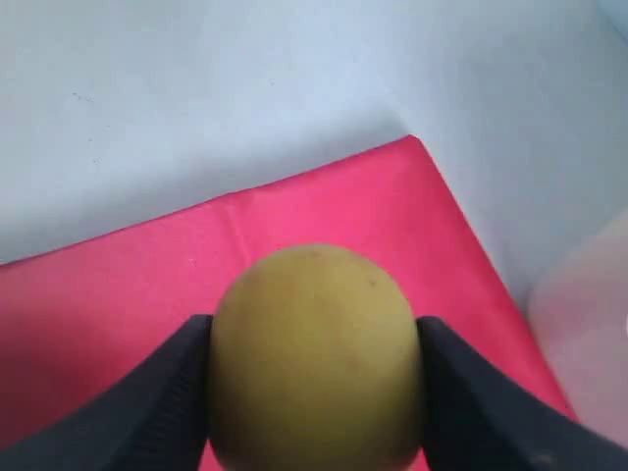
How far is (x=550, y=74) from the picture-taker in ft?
1.253

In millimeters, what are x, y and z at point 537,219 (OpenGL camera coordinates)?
(151, -2, -327)

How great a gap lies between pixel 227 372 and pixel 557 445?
0.061 meters

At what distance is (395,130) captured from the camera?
0.350m

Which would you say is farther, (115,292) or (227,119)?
(227,119)

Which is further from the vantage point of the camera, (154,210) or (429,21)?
(429,21)

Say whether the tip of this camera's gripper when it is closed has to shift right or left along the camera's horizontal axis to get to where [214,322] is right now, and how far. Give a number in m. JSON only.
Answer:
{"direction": "left", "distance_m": 0.022}

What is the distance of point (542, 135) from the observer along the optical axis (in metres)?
0.356

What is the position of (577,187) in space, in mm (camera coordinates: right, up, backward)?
(184, 20, -339)

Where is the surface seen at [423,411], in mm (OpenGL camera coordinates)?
(23, -41, -101)

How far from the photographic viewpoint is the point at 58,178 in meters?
0.316

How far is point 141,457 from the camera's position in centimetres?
6.9

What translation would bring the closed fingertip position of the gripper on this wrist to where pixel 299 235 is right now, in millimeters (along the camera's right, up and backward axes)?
(-7, 20, -182)

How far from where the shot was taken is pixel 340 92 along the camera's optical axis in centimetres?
36.1

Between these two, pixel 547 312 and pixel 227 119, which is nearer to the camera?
pixel 547 312

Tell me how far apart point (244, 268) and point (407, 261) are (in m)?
0.101

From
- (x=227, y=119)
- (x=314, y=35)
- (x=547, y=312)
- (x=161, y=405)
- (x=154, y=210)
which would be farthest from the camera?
(x=314, y=35)

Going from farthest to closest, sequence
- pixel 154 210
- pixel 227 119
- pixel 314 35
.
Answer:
pixel 314 35 → pixel 227 119 → pixel 154 210

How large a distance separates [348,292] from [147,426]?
0.046 m

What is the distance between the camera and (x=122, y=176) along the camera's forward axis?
12.64 inches

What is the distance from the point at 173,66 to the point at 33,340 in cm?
20.8

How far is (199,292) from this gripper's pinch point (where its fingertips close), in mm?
178

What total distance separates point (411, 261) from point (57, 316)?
0.684 ft

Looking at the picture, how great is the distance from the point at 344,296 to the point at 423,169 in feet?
0.782

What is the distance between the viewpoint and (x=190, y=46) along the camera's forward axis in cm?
36.9

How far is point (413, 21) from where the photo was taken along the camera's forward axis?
396mm

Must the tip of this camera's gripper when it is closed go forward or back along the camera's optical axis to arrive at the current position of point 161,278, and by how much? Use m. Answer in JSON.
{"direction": "forward", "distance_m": 0.165}
